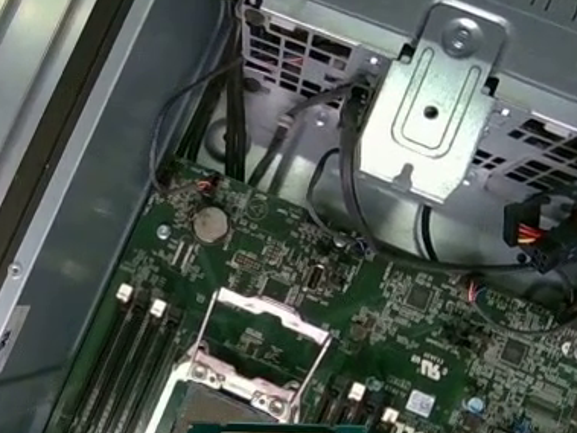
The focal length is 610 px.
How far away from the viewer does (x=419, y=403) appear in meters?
0.337

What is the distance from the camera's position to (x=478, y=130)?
278mm

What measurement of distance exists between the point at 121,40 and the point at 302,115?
7.06 inches

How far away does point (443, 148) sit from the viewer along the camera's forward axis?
0.275m

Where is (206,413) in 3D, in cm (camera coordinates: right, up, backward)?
(-4.5, -10.9, -32.5)

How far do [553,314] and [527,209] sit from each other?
7.2 centimetres

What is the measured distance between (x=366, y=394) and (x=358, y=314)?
0.044 metres

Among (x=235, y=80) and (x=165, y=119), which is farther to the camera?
(x=235, y=80)

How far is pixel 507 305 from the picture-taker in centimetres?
34.9

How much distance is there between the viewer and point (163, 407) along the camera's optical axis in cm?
32.6

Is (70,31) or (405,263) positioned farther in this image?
(70,31)

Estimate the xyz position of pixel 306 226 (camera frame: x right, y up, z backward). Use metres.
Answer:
(0.010, -0.006, -0.349)

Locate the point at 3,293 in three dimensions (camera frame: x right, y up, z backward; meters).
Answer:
(-0.094, -0.025, -0.188)

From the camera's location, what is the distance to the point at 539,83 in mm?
283

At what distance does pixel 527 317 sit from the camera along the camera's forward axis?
349 millimetres

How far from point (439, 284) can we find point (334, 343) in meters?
0.067

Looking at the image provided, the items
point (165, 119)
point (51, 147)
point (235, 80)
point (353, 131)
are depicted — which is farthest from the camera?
point (235, 80)

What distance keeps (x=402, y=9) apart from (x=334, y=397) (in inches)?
7.74

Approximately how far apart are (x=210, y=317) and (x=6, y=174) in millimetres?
158

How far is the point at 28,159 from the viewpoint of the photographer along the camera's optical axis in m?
0.195

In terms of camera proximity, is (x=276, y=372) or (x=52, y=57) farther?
(x=52, y=57)

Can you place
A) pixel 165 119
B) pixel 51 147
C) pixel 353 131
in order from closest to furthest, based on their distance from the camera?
pixel 51 147 < pixel 353 131 < pixel 165 119

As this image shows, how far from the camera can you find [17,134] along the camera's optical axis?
365 millimetres
